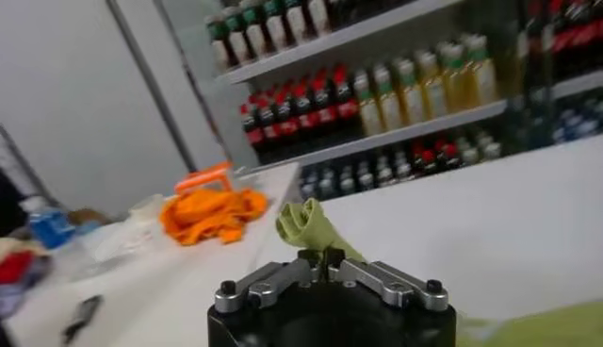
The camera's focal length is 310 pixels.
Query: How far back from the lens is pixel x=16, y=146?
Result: 209.2 centimeters
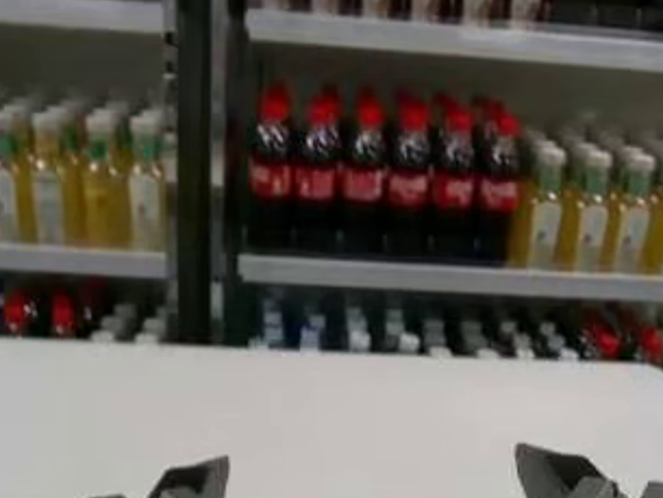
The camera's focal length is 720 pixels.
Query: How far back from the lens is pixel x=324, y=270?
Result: 111.0 centimeters
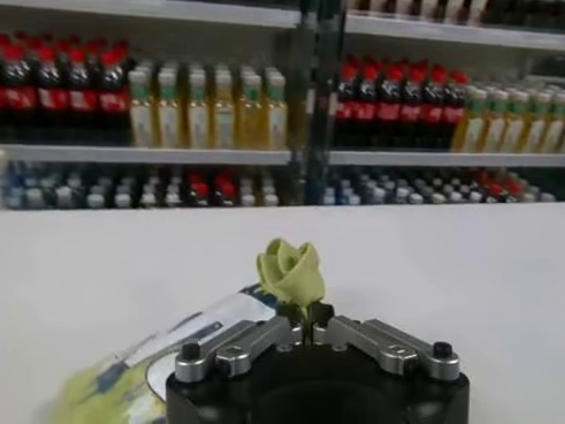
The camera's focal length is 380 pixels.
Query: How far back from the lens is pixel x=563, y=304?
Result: 43.8 centimeters
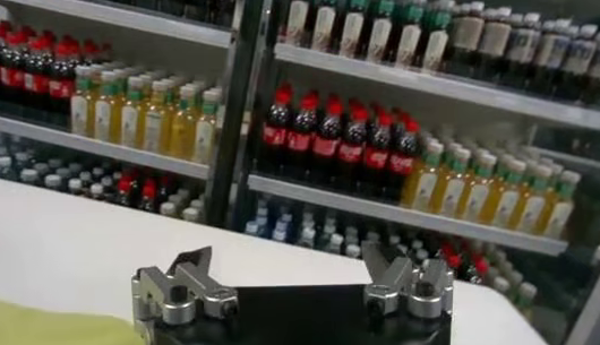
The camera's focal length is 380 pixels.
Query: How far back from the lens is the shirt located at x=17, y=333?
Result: 28.8 centimeters
